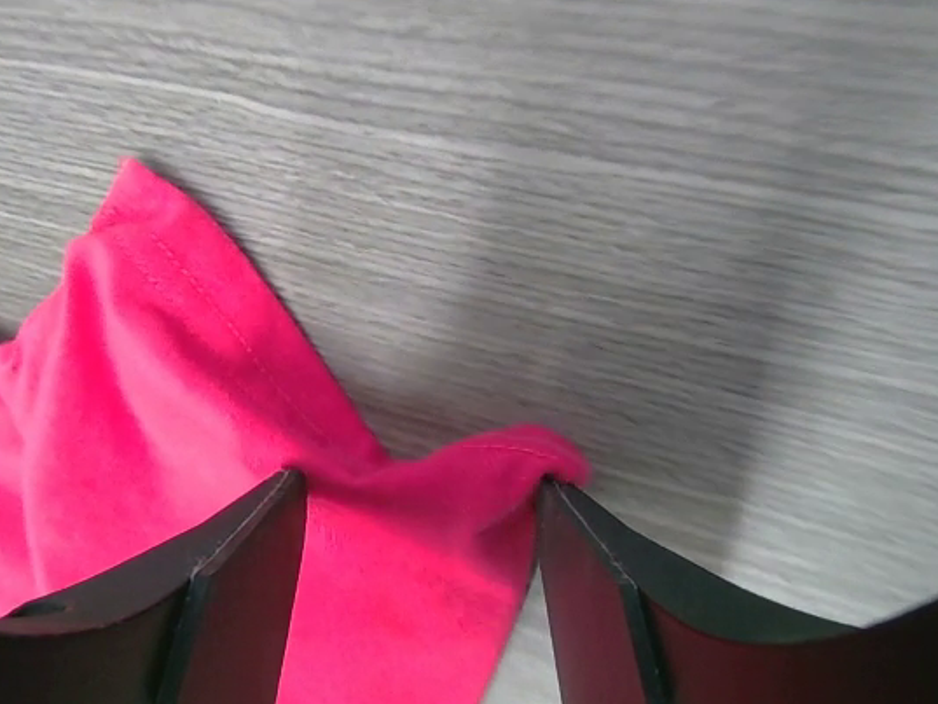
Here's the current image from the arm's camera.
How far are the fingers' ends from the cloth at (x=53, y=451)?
102 mm
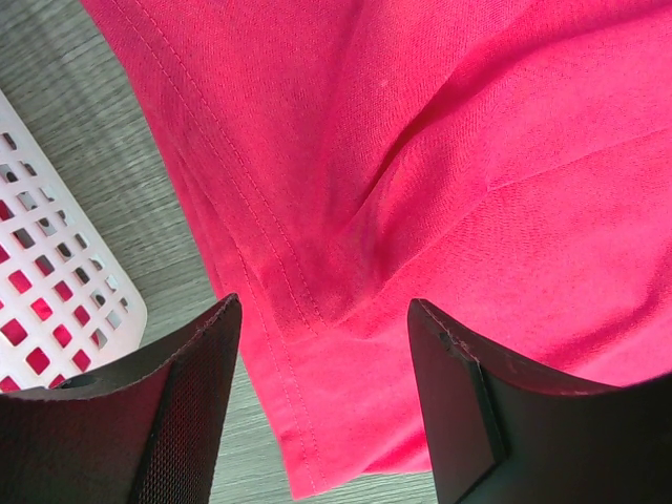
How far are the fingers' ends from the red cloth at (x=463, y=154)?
70 mm
